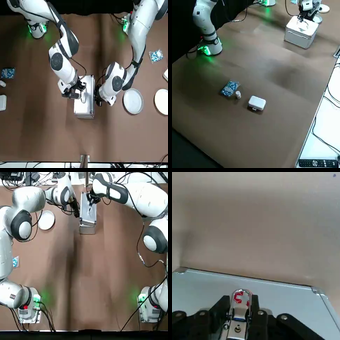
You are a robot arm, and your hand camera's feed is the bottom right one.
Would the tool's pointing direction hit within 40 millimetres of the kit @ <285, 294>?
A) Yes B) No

B) No

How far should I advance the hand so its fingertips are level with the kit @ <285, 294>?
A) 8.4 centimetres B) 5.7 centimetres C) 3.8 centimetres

C) 3.8 centimetres

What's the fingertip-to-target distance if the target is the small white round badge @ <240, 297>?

1.2 centimetres

